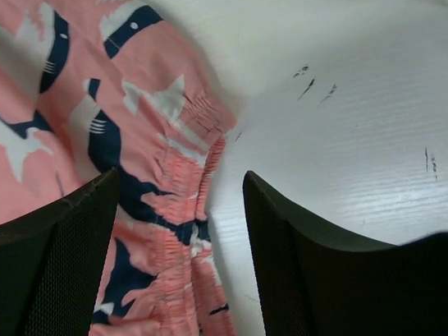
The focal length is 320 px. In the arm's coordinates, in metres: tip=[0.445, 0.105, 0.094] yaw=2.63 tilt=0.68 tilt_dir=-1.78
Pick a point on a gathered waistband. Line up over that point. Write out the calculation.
Gathered waistband: pixel (187, 139)
Where the gripper would land: (201, 151)
Error right in the picture ≈ -0.008 m
Error up in the picture ≈ 0.007 m
Picture right, in the arm's axes = (cos(yaw), sin(yaw)) = (cos(2.63), sin(2.63)) = (-0.872, 0.490)
Picture up, in the arm's axes = (-sin(yaw), cos(yaw)) = (-0.490, -0.872)
Move = error right × picture right + error up × picture up = -0.008 × (-0.872, 0.490) + 0.007 × (-0.490, -0.872) = (0.004, -0.010) m
Target = tip + move = (0.445, 0.105) + (0.004, -0.010) = (0.449, 0.095) m
Length of the move = √(0.004² + (-0.010)²) = 0.011 m
Lined up before the move (within 0.02 m)? 0.011 < 0.02, so yes
